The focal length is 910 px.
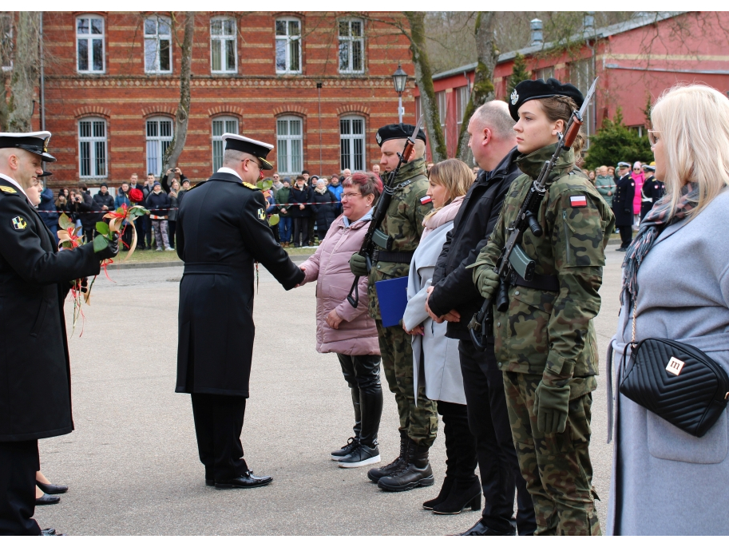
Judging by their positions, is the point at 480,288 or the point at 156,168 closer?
the point at 480,288

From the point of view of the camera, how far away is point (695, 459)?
253 cm

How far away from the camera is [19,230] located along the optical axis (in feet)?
13.2

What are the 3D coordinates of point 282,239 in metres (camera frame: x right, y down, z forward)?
(-2.15, -0.88, 23.63)

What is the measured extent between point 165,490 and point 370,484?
1.11 m

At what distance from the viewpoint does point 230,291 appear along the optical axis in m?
5.01

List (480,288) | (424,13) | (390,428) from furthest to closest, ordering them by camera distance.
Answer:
(424,13) → (390,428) → (480,288)

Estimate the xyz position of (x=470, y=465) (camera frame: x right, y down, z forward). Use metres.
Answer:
(0.53, 0.95, 4.48)

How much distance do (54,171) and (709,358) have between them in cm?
3519

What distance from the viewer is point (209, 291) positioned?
4.99 meters

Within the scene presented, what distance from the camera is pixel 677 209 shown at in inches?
103

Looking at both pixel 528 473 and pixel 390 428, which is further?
pixel 390 428

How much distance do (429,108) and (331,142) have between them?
11.2 m

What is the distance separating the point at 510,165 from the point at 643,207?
18.0 m

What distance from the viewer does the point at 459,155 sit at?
78.5 feet

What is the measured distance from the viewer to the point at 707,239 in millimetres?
2496

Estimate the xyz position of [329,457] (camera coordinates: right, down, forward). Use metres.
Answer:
(-0.21, 1.12, 5.51)

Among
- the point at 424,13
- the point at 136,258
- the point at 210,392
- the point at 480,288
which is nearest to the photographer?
the point at 480,288

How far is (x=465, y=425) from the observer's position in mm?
4549

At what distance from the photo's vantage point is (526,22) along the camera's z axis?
4007 cm

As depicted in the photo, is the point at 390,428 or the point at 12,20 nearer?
the point at 390,428

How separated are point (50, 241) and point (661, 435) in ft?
9.73

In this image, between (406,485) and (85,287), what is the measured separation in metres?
2.05
